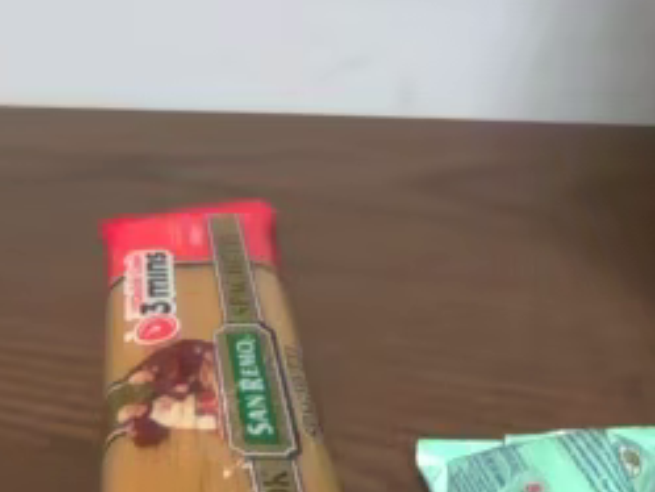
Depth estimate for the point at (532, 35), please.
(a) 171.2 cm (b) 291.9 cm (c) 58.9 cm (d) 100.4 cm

(c)

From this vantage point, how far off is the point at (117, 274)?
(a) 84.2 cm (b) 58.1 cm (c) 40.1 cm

(c)

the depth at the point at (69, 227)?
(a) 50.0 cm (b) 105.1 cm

(a)

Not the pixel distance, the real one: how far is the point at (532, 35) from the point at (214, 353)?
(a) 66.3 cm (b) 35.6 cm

(b)

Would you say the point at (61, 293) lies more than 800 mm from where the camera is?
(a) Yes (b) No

(b)

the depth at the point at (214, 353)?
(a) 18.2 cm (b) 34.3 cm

(b)

